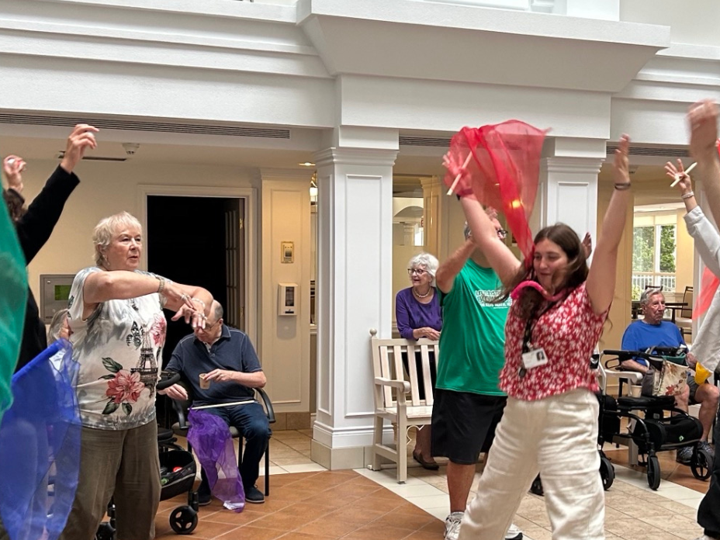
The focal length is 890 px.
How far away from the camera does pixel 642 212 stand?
65.6 ft

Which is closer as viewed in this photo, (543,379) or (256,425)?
(543,379)

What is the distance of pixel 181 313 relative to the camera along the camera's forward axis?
10.1 ft

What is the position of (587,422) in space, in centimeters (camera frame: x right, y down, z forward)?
(79, 53, 310)

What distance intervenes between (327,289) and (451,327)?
1.93m

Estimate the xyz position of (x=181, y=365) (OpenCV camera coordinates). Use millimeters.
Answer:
(-1158, 615, 5743)

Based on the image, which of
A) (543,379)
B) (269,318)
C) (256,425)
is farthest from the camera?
(269,318)

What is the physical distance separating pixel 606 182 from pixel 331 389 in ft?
15.6

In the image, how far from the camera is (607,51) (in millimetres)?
6412

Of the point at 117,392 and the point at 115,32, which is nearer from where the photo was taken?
the point at 117,392

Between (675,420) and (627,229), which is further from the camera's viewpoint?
(627,229)

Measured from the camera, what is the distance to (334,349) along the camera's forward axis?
6255mm

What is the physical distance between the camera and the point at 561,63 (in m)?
6.39

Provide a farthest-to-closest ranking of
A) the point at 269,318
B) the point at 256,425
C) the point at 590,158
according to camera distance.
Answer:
the point at 269,318 → the point at 590,158 → the point at 256,425

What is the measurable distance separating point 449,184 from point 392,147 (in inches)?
108

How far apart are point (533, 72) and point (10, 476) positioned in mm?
5127

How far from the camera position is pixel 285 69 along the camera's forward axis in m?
6.00

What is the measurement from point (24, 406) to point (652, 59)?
20.0 feet

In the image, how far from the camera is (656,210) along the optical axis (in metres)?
19.5

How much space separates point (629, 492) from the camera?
5.81 m

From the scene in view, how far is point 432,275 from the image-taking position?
6.69m

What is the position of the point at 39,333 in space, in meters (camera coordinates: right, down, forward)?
(-0.98, 0.19, 2.70)

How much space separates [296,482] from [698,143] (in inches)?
177
